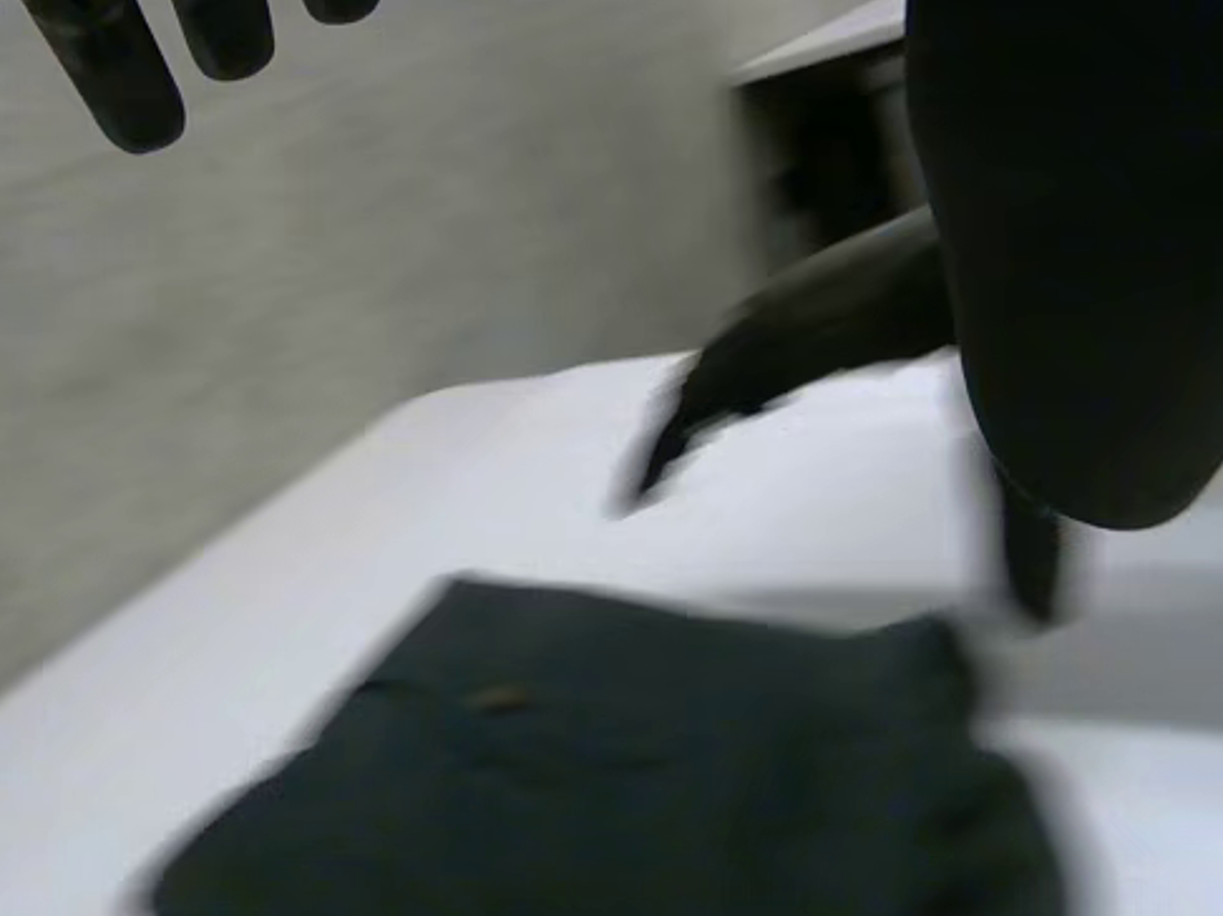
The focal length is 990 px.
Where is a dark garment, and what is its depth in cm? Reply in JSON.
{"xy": [567, 773], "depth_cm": 36.9}
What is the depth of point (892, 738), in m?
0.338
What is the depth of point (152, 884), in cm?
39.1
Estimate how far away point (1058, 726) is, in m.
0.328
